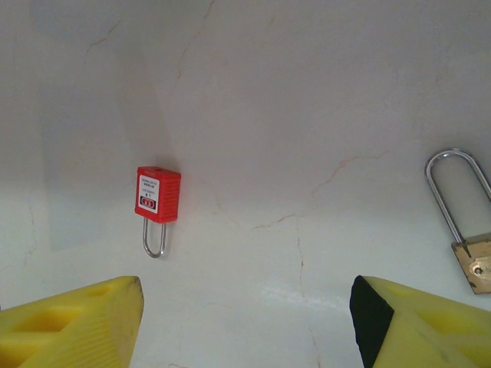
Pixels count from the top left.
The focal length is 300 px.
Q1. If you tore the picture into two strips with a vertical tear separating the brass padlock at x=472, y=251 from the small red plastic-bodied padlock at x=157, y=184, which strip would the small red plastic-bodied padlock at x=157, y=184 be on, the left or right strip?
A1. left

Q2. Suppose the camera faces due south. Is the small red plastic-bodied padlock at x=157, y=184 on the east or west side of the brass padlock at x=472, y=251?
A2. east

Q3. If a function returns true when its first argument is nearer the camera, does `check(the small red plastic-bodied padlock at x=157, y=184, the brass padlock at x=472, y=251)` return true?
A3. no

Q4. Switching sharp focus from the small red plastic-bodied padlock at x=157, y=184 to the brass padlock at x=472, y=251, should the focus distance move nearer or farther?
A4. nearer

